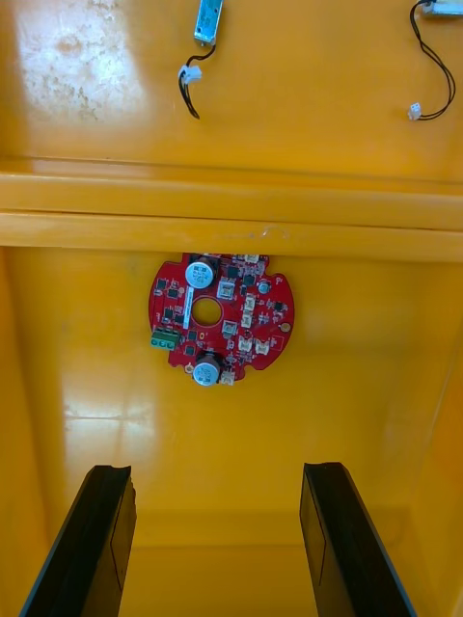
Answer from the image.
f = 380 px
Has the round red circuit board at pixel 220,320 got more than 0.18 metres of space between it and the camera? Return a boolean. True
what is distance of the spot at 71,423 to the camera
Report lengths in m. The spot at 71,423 sits about 0.272 metres away.
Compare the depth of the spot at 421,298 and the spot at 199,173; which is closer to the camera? The spot at 199,173 is nearer.
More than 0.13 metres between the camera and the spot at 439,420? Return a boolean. True
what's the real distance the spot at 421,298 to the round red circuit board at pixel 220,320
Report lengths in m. The distance is about 0.136 metres.
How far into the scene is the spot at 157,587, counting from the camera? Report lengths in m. It's about 0.300 metres away.
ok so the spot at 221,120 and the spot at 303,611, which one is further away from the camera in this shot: Looks like the spot at 303,611.
